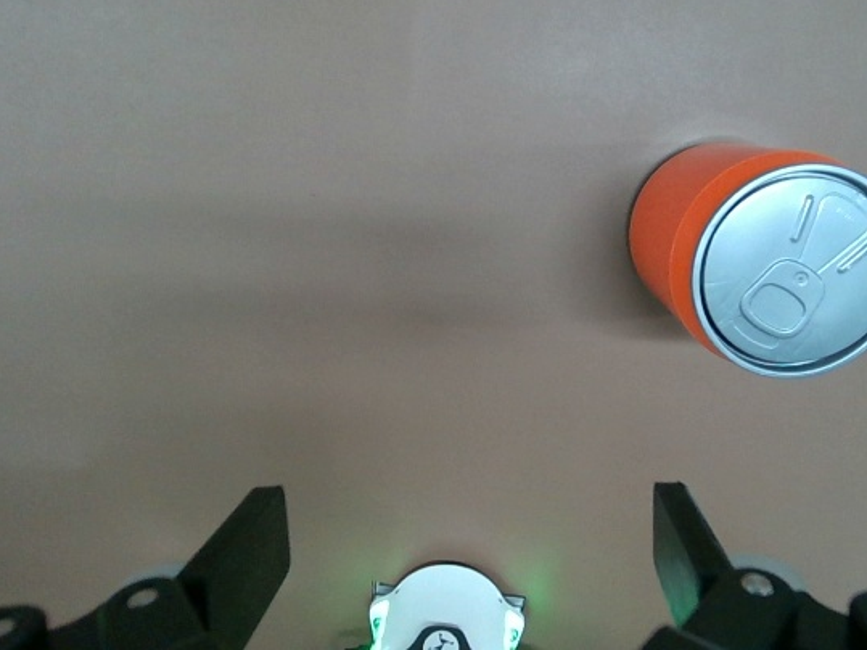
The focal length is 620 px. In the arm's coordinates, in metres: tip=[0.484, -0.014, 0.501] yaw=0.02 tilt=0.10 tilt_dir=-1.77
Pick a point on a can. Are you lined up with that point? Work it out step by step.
Can: pixel (772, 272)
Going straight down, the gripper lands at: (507, 221)
Offset right in the picture ≈ 0.202 m
Offset up in the picture ≈ -0.011 m
Picture right, in the arm's axes = (cos(yaw), sin(yaw)) = (cos(0.02), sin(0.02)) = (1.000, 0.020)
Picture up, in the arm's axes = (-sin(yaw), cos(yaw)) = (-0.020, 1.000)
Move = offset right * picture right + offset up * picture up = 0.202 * (1.000, 0.020) + (-0.011) * (-0.020, 1.000) = (0.202, -0.007) m
Goal = tip + move = (0.484, -0.014) + (0.202, -0.007) = (0.686, -0.021) m
Distance to move = sqrt(0.202^2 + (-0.007)^2) = 0.202 m
Lined up (within 0.02 m)? 0.202 >= 0.02, so no
